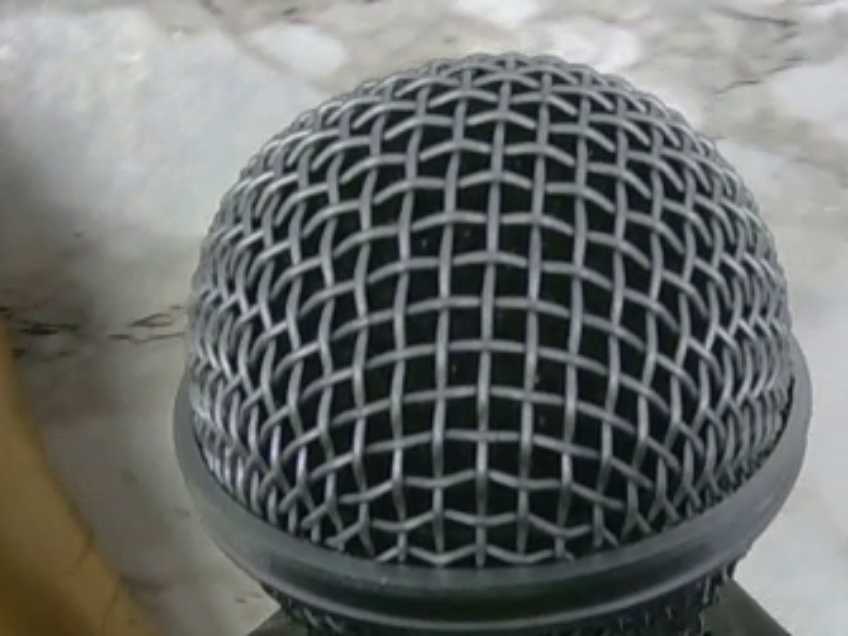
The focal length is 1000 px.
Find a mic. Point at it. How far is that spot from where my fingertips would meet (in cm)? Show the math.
Where the fingertips would meet: at (530, 573), depth ≈ 14.9 cm
Mic: at (494, 399), depth ≈ 6.7 cm
Forward = object depth − fingertip depth = 6.7 − 14.9 = -8.2 cm
Right of the fingertips ≈ 0.1 cm
Down from the fingertips ≈ -2.2 cm
Straight-line distance = √(forward² + right² + down²) = √((-8.2)² + 0.1² + (-2.2)²) = 8.5 cm
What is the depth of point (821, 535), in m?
0.20
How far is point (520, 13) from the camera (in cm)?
15.5
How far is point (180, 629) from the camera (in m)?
0.17
